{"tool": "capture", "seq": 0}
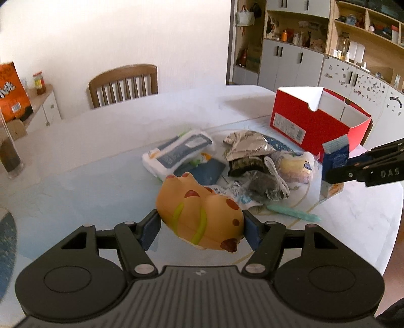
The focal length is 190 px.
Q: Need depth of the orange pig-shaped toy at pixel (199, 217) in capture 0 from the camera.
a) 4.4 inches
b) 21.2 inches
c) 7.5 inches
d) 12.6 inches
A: a
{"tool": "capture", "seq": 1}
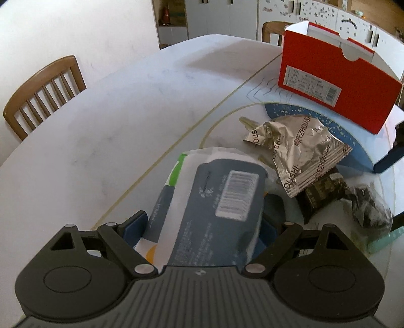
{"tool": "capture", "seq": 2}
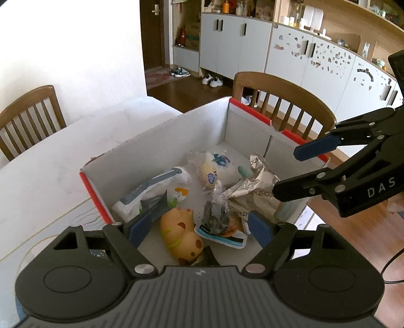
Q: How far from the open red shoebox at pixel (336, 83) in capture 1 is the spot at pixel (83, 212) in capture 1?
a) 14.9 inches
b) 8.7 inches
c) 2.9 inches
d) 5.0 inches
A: a
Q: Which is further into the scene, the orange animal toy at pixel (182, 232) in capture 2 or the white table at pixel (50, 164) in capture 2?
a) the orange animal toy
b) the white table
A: b
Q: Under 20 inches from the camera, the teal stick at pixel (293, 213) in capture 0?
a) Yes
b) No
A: a
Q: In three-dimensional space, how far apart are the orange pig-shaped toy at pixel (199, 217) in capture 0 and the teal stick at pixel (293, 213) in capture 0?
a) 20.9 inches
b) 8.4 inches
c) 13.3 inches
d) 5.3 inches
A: b
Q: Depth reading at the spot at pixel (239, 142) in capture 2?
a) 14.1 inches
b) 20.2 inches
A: a
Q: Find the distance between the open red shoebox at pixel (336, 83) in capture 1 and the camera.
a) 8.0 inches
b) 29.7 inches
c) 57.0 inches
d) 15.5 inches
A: a
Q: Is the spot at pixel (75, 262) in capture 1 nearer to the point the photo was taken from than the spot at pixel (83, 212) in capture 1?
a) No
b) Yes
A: b
